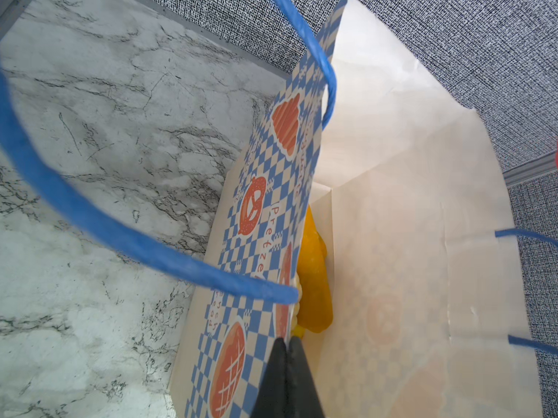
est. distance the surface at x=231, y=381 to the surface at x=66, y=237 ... 27.2 cm
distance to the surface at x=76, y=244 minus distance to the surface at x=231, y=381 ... 16.0 cm
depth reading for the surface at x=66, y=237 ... 28.0 cm
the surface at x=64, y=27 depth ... 34.2 cm
